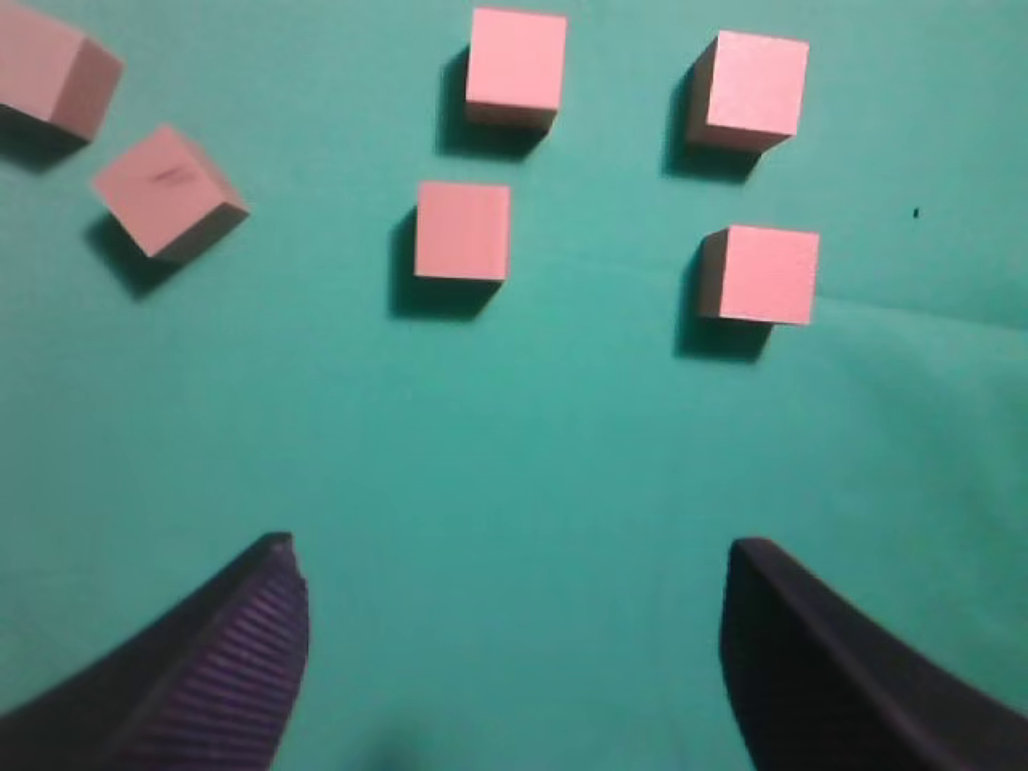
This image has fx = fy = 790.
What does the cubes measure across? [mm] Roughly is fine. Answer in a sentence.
In reality, the cubes are 30 mm wide.

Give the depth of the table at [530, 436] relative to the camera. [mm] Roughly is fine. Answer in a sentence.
In camera coordinates, the table has a depth of 284 mm.

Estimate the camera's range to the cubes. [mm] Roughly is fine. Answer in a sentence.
The image puts the cubes at a depth of 252 mm.

